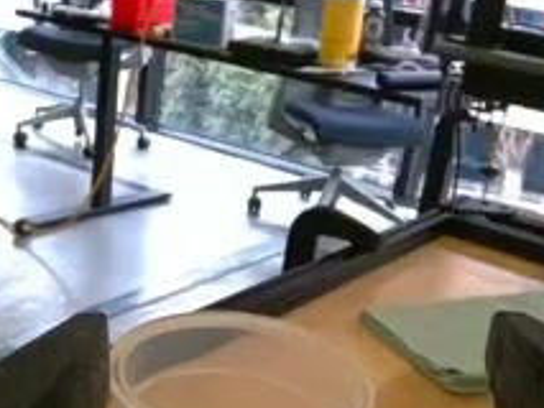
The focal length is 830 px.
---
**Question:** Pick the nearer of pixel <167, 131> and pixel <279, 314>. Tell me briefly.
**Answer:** Going with pixel <279, 314>.

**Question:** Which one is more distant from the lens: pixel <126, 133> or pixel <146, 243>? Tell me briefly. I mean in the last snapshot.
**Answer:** Probably pixel <126, 133>.

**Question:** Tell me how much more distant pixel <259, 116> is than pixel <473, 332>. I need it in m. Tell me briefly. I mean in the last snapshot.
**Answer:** Something like 3.13 meters.

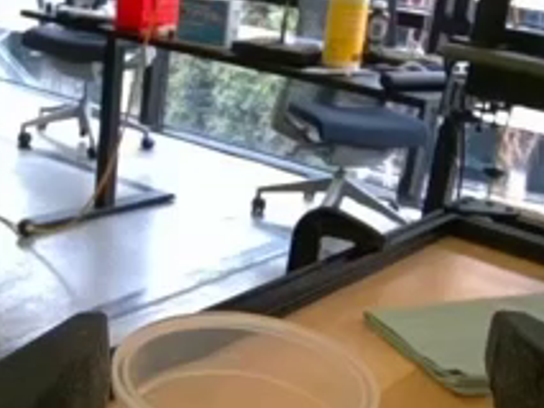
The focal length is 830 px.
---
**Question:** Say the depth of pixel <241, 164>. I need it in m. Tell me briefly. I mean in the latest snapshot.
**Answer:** That's 3.78 meters.

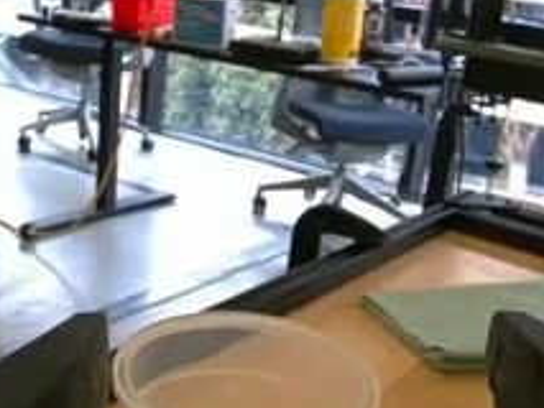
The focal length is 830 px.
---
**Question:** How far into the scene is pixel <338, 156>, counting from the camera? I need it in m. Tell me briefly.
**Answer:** Close to 3.21 meters.

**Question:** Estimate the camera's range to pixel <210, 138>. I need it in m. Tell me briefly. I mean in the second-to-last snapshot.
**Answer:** I'd say 3.87 meters.

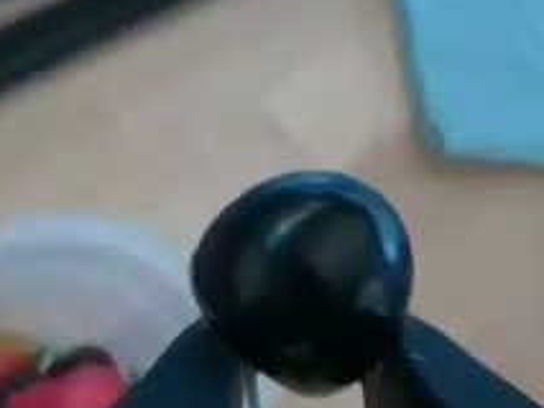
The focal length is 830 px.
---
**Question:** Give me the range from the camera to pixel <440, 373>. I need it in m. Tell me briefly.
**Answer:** It's roughly 0.09 meters from the lens.

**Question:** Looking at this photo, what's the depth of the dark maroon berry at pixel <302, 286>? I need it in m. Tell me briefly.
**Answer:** I'd say 0.09 meters.

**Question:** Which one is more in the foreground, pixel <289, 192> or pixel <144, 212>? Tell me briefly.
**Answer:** It's pixel <289, 192>.

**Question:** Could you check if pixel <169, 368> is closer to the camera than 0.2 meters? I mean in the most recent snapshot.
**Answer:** yes

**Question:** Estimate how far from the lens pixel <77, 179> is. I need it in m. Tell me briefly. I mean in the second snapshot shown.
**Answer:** Somewhere near 3.49 meters.

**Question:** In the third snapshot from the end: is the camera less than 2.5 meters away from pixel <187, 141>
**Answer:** no

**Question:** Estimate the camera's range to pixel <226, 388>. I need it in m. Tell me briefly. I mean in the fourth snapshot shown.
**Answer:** 0.08 meters or so.

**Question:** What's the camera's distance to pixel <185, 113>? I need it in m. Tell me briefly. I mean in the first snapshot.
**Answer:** Approximately 3.90 meters.

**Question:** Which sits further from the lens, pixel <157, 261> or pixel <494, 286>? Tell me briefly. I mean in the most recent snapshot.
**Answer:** Farther: pixel <494, 286>

